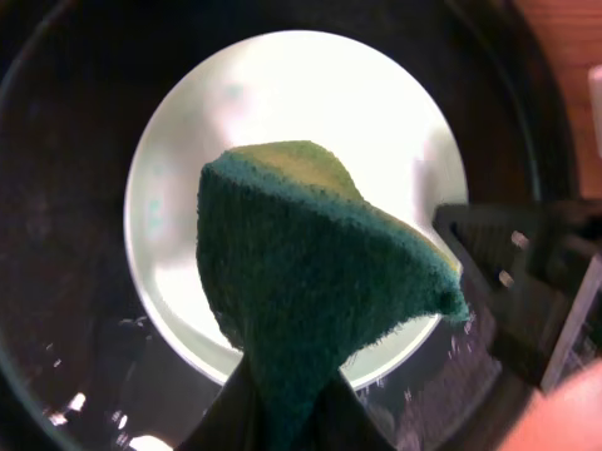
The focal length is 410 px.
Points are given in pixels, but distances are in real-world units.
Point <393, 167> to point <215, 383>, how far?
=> About 15.6 cm, straight-line.
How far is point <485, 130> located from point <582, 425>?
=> Roughly 24.0 cm.
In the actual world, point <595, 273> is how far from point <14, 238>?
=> The distance is about 24.1 cm.
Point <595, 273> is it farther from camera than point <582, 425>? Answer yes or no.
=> No
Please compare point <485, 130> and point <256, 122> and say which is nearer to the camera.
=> That's point <256, 122>.
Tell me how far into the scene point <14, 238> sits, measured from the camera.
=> Estimated at 17.9 cm.
